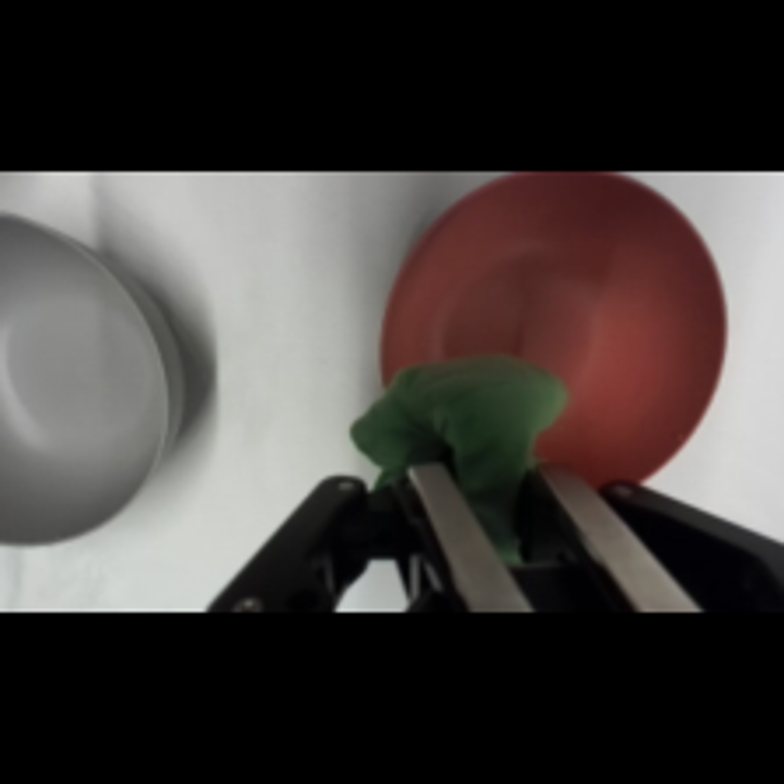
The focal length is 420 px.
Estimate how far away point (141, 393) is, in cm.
27.7
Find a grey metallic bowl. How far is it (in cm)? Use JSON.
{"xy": [92, 372], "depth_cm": 27.4}
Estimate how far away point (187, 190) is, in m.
0.253
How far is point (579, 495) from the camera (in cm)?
10.0
